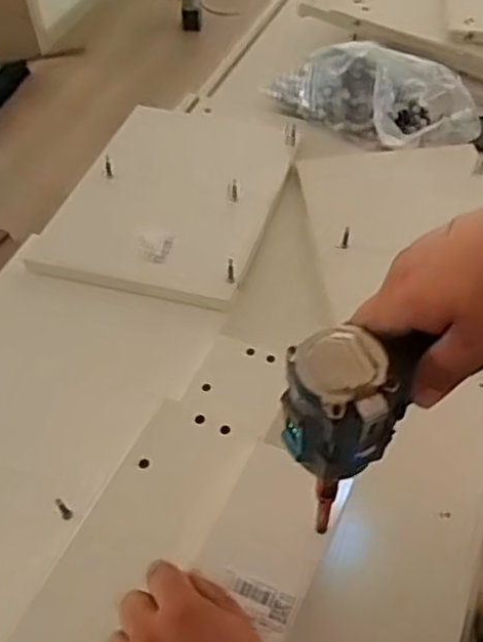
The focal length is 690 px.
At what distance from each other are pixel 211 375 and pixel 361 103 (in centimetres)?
52.3

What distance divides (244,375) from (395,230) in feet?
0.963

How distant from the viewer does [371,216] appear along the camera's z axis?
2.884 feet

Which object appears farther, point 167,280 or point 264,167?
point 264,167

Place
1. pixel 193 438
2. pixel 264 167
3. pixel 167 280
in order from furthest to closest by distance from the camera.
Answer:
pixel 264 167 → pixel 167 280 → pixel 193 438

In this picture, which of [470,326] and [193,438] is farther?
[193,438]

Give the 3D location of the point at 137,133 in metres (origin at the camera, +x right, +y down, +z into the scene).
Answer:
(-0.143, -0.265, 0.991)

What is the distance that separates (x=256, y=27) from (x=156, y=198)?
0.571m

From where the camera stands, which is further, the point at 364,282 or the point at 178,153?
the point at 178,153

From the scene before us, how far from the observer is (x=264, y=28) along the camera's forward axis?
1303mm

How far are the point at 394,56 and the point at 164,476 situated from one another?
0.616m

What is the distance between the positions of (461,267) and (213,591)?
293 millimetres

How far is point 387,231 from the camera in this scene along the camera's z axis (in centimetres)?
86.1

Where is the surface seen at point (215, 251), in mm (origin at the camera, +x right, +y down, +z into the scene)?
(-29, -85, 840)

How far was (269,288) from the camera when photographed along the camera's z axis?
31.76 inches

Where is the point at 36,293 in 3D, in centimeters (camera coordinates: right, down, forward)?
(-24.0, -3.3, 83.3)

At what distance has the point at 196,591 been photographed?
1.527 feet

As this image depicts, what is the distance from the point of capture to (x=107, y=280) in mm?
829

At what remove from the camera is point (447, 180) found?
36.66 inches

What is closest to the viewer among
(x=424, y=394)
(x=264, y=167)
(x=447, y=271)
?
(x=447, y=271)

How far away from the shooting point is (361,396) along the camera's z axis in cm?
35.4

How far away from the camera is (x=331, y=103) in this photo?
101.1cm

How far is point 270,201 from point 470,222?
21.62 inches
